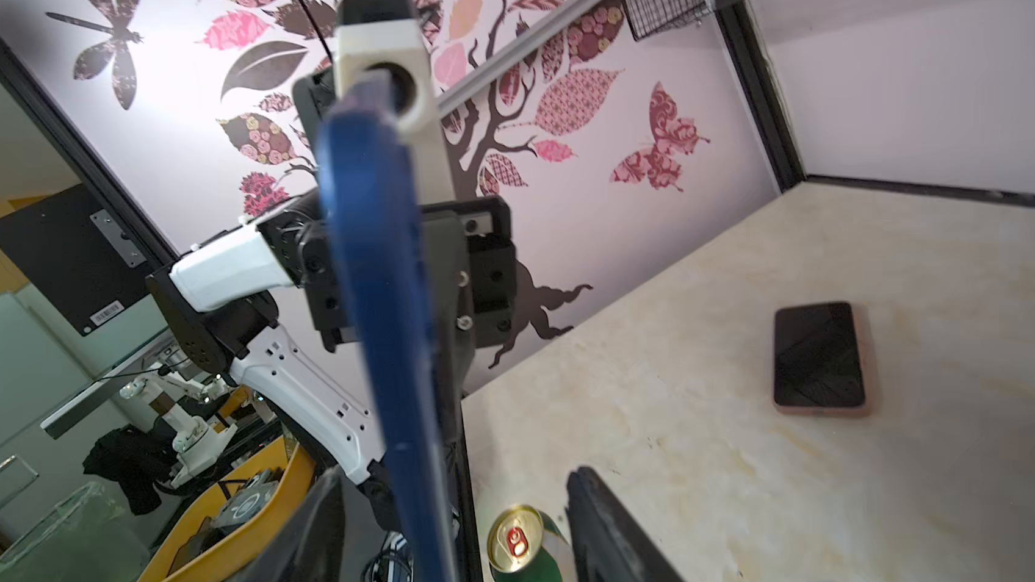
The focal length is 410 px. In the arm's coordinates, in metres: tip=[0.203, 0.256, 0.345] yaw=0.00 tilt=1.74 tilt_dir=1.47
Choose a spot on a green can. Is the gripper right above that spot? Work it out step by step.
Green can: at (526, 568)
Spot straight below the gripper: below the picture
Offset right in the picture ≈ -0.067 m
Offset up in the picture ≈ 0.170 m
Picture right, in the arm's axes = (cos(yaw), sin(yaw)) = (cos(0.00), sin(0.00)) = (1.000, 0.000)
Picture up, in the arm's axes = (-sin(yaw), cos(yaw)) = (0.000, 1.000)
Move = offset right × picture right + offset up × picture up = -0.067 × (1.000, 0.000) + 0.170 × (0.000, 1.000) = (-0.067, 0.170) m
New position = tip + move = (0.203, 0.256) + (-0.067, 0.170) = (0.136, 0.426) m
Length of the move = √((-0.067)² + 0.170²) = 0.183 m
Lined up (within 0.02 m)? 0.183 ≥ 0.02, so no
